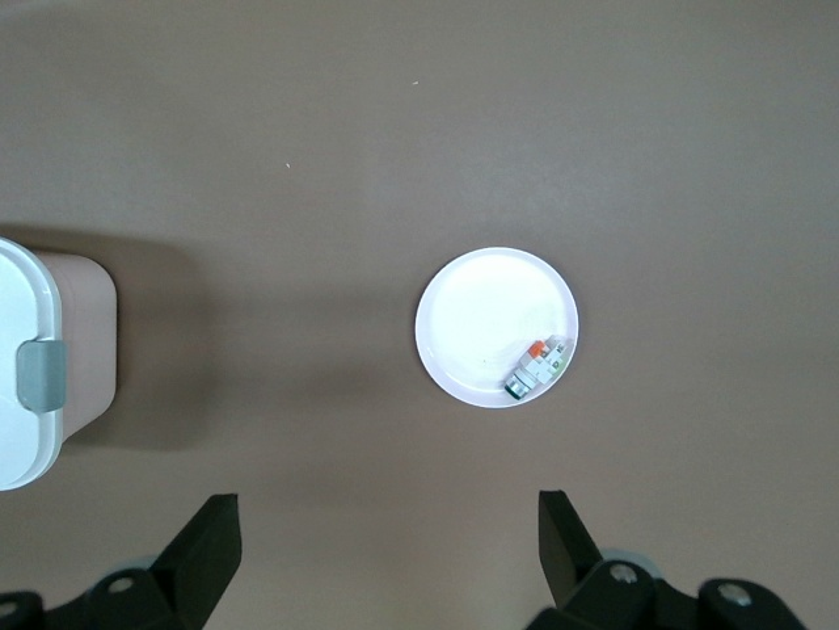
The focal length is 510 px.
### If the robot's other arm moved the white lidded box seen at (26, 302) into line with this gripper, toward which side of the image would it move it?
right

### Would the fingertips overshoot the white plate seen at (477, 315) if the gripper advanced 1000 millimeters?
yes

### For the gripper to distance itself from the white plate seen at (477, 315), does it need to move left or right?
left

